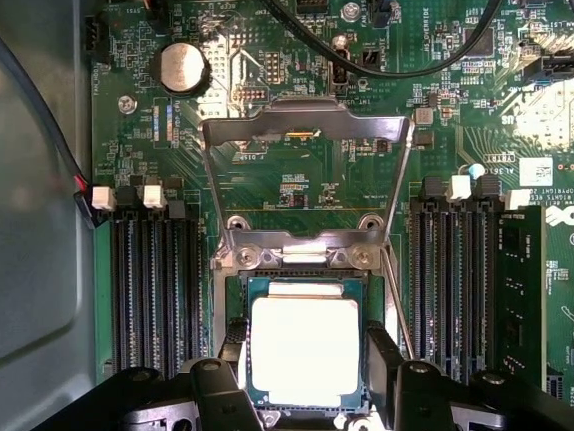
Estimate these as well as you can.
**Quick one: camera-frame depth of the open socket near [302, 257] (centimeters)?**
Roughly 15.8 centimeters.

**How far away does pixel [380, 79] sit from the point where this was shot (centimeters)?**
Around 16.3 centimeters.

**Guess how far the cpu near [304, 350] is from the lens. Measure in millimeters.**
Estimated at 157 millimeters.

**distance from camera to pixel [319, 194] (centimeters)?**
It's roughly 16.4 centimeters from the lens.

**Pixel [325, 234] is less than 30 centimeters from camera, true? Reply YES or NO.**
YES

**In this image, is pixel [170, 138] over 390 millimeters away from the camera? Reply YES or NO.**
NO

